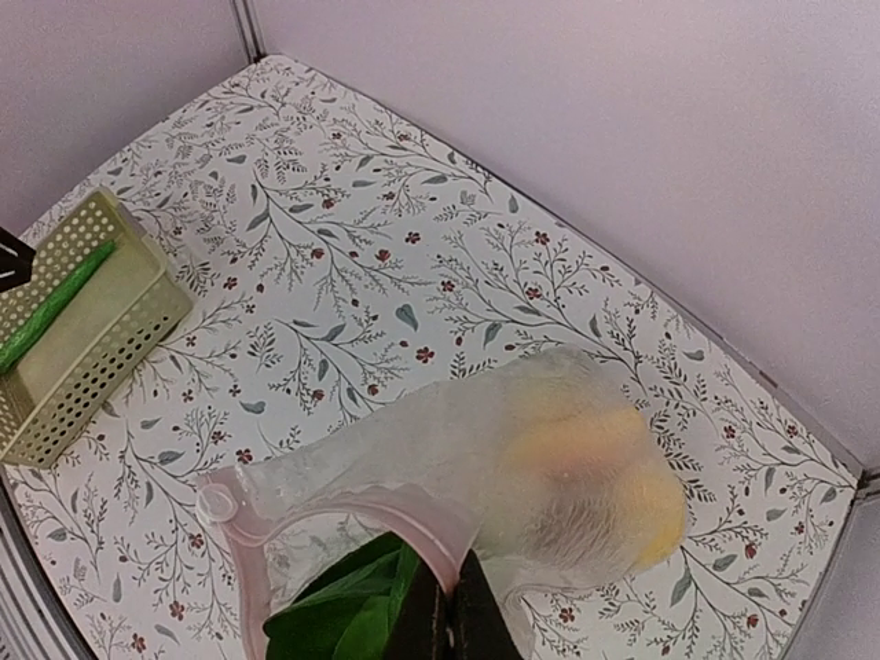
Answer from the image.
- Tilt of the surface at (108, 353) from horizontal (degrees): 86
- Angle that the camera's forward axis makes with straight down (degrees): 26
